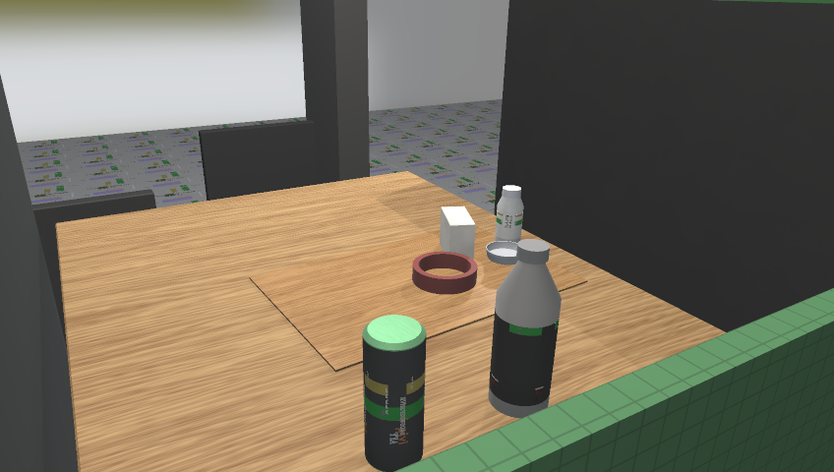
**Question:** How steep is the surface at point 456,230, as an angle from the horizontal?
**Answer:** 89 deg.

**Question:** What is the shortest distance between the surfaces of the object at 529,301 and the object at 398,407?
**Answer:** 3.7 inches.

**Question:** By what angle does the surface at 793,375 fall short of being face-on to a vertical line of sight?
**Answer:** 90 deg.

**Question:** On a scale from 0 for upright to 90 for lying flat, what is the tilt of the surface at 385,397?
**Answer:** 0 deg.

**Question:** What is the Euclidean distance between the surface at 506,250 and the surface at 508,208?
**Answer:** 2.6 inches.

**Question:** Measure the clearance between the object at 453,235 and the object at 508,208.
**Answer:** 2.1 inches.

